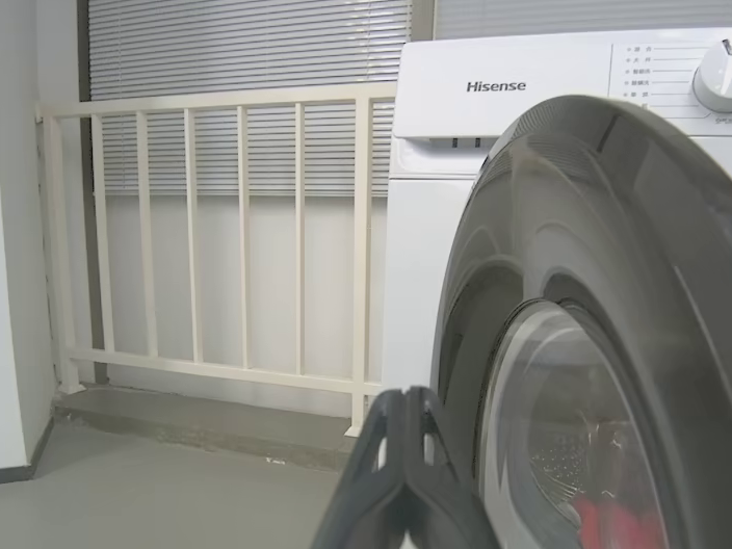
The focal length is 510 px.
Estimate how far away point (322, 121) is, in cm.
110.1
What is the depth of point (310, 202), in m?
1.160
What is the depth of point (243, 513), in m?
1.013
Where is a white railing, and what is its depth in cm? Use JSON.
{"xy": [359, 94], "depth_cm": 103.0}
